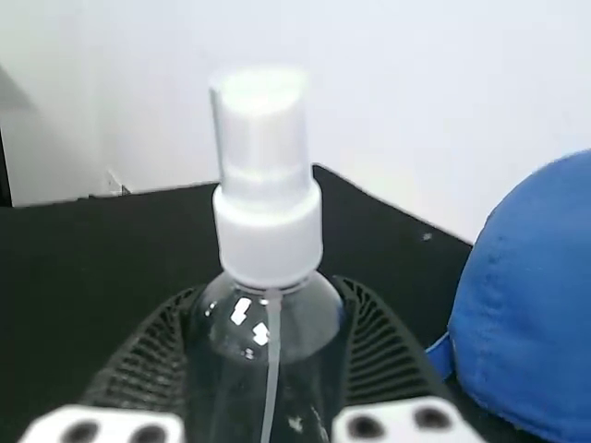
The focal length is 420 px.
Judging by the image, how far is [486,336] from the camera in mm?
196

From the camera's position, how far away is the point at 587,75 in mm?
308

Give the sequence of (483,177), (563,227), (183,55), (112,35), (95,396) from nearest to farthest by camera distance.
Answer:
(95,396) < (563,227) < (483,177) < (183,55) < (112,35)

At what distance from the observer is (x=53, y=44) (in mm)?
1211

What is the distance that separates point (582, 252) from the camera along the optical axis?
17.5 centimetres

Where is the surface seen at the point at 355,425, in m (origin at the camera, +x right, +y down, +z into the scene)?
(0.011, 0.037, 0.074)

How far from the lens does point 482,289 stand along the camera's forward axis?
0.668 feet

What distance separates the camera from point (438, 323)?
0.860 ft

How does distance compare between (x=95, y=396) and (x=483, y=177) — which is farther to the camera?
(x=483, y=177)

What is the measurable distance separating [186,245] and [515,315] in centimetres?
21.1

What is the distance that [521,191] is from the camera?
8.45 inches

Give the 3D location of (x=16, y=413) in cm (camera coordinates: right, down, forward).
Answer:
(-11.0, 8.0, 16.8)

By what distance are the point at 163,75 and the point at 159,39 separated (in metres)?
0.069

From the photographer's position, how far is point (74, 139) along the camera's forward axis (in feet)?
4.419

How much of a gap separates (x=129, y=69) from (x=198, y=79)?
31.1 cm

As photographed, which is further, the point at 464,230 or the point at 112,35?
the point at 112,35

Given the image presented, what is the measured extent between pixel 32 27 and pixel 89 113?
271 mm
